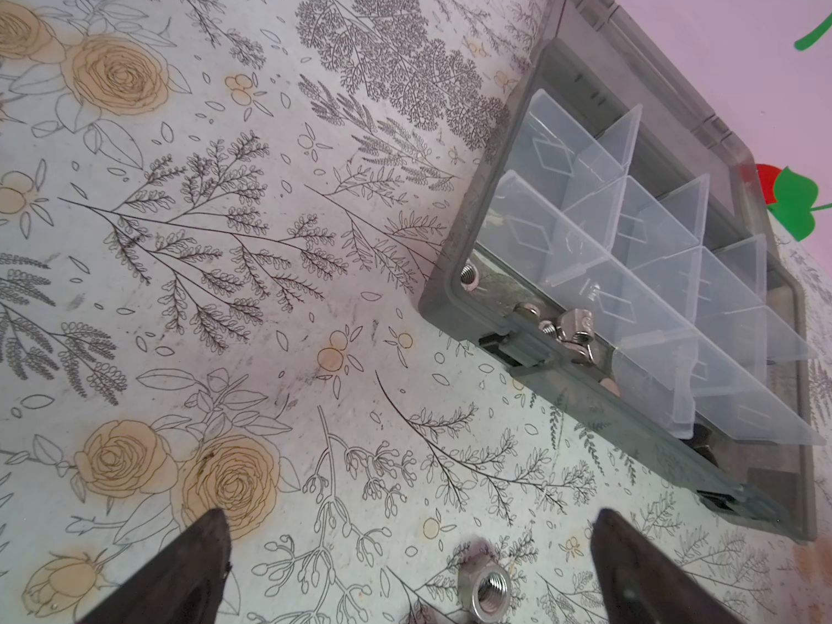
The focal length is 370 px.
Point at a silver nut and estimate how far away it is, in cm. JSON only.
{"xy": [484, 586], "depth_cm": 18.6}
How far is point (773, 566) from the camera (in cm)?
29.7
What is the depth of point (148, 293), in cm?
15.9
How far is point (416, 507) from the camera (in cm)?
18.6
